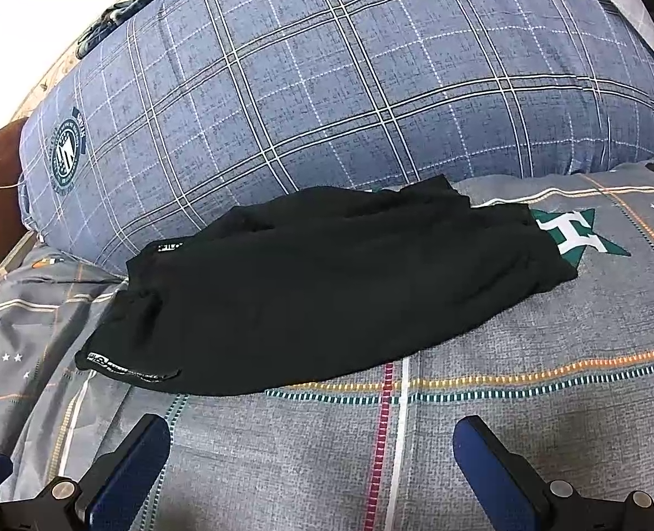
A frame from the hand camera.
In this image, which is closer: the surface at 245,264 or the surface at 562,440?
The surface at 562,440 is nearer.

The surface at 99,435 closer than 100 mm to the lens?
No.

With the surface at 338,414 as zero, what's the depth of the surface at 435,278?
44 mm behind.

What is the direct line distance between the surface at 562,440 and the surface at 226,496?
The distance is about 194 mm.

Are the camera and the surface at 94,334 separated by more than 200 mm?
Yes.

